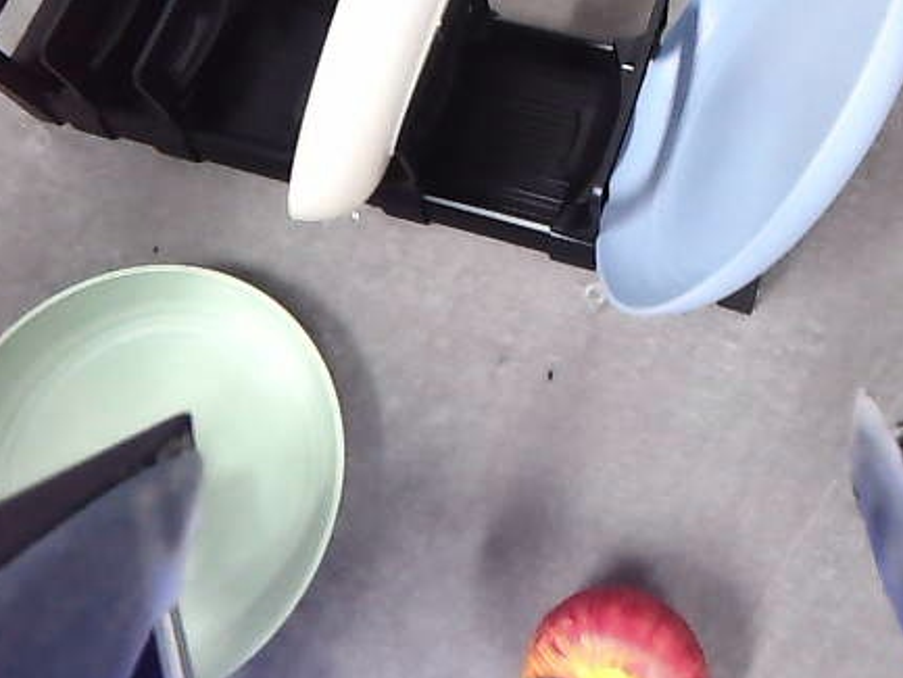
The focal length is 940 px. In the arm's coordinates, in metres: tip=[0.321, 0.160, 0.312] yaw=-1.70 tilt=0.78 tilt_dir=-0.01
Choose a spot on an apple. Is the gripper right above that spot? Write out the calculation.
Apple: at (618, 649)
Spot straight below the gripper: (600, 581)
Offset right in the picture ≈ 0.006 m
Offset up in the picture ≈ -0.023 m
Picture right, in the arm's axes = (cos(yaw), sin(yaw)) = (cos(-1.70), sin(-1.70)) = (-0.129, -0.992)
Picture up, in the arm's axes = (-sin(yaw), cos(yaw)) = (0.992, -0.129)
Move = offset right · picture right + offset up · picture up = 0.006 · (-0.129, -0.992) + (-0.023) · (0.992, -0.129) = (-0.024, -0.003) m
Target = tip + move = (0.321, 0.160) + (-0.024, -0.003) = (0.297, 0.157) m
Distance to move = √((-0.024)² + (-0.003)²) = 0.024 m
Lined up (within 0.02 m)? 0.024 ≥ 0.02, so no
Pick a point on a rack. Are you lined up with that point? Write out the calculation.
Rack: at (167, 36)
Spot straight below the gripper: (600, 581)
Offset right in the picture ≈ -0.200 m
Offset up in the picture ≈ 0.242 m
Picture right, in the arm's axes = (cos(yaw), sin(yaw)) = (cos(-1.70), sin(-1.70)) = (-0.129, -0.992)
Picture up, in the arm's axes = (-sin(yaw), cos(yaw)) = (0.992, -0.129)
Move = offset right · picture right + offset up · picture up = -0.200 · (-0.129, -0.992) + 0.242 · (0.992, -0.129) = (0.266, 0.167) m
Target = tip + move = (0.321, 0.160) + (0.266, 0.167) = (0.587, 0.327) m
Distance to move = √(0.266² + 0.167²) = 0.314 m
Lined up (within 0.02 m)? 0.314 ≥ 0.02, so no
